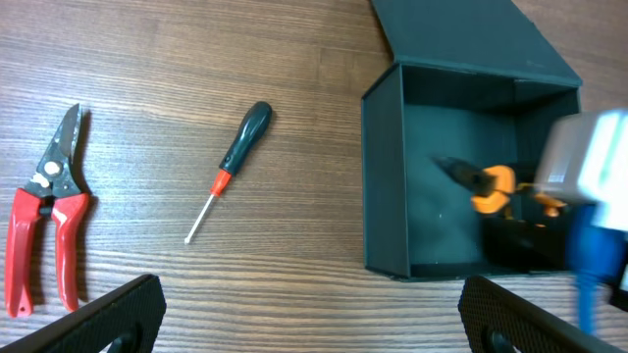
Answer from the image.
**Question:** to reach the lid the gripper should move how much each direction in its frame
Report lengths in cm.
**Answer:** Right: 13.7 centimeters, then up: 6.1 centimeters, then forward: 26.8 centimeters

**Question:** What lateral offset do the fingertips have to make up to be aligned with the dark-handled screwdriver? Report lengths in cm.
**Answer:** Left: 5.3 centimeters

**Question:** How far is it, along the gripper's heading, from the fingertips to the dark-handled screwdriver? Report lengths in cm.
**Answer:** 21.6 centimeters

